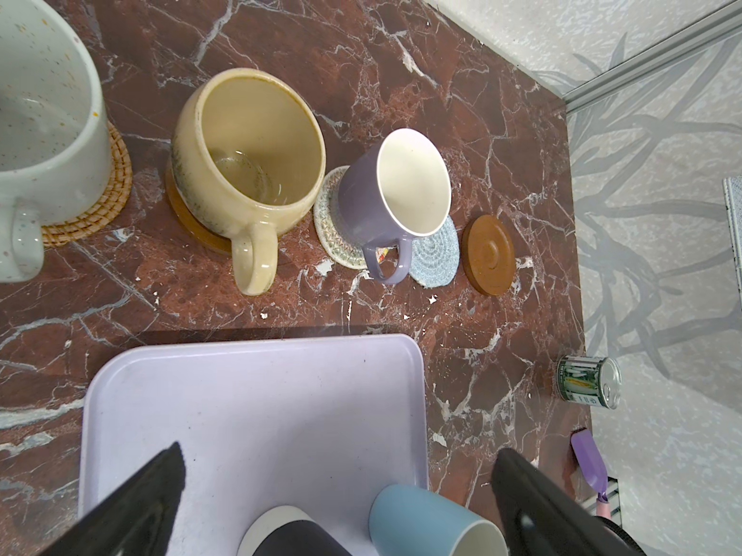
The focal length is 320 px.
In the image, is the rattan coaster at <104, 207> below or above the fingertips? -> above
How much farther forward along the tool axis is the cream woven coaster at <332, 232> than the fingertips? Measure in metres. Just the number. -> 0.254
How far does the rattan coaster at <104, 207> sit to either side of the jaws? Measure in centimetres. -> left: 16.7
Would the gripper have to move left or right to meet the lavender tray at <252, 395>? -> left
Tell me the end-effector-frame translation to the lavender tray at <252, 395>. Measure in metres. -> left: 0.072 / down: 0.115 / forward: 0.143
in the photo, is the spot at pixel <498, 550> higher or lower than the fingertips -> lower
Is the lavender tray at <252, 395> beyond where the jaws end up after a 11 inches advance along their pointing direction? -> no
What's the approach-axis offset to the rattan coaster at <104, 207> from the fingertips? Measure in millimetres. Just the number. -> 167
